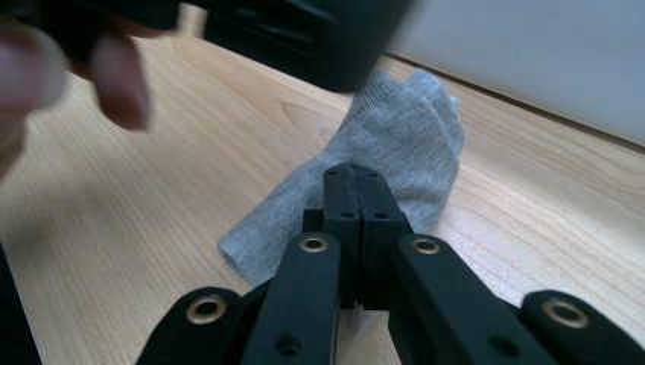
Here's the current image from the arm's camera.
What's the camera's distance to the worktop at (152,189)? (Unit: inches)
6 in
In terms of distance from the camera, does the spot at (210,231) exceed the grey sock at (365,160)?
Yep
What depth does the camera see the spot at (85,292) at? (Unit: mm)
124 mm
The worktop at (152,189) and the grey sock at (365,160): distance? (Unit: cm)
11 cm
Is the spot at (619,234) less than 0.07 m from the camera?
Nope
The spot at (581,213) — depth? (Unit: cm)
12 cm
